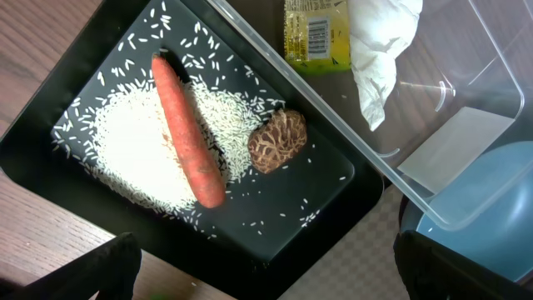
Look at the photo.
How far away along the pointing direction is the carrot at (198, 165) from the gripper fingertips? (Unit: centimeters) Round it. 13 centimeters
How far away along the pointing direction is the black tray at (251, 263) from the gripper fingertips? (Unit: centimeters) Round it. 15 centimeters
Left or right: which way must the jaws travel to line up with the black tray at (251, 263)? left
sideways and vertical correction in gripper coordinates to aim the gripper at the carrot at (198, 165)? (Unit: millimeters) 58 millimeters left, then 39 millimeters down
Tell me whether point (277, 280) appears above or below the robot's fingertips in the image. below
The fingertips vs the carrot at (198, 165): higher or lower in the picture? lower
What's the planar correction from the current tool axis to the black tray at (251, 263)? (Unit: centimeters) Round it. 2 centimeters left, then 18 centimeters down
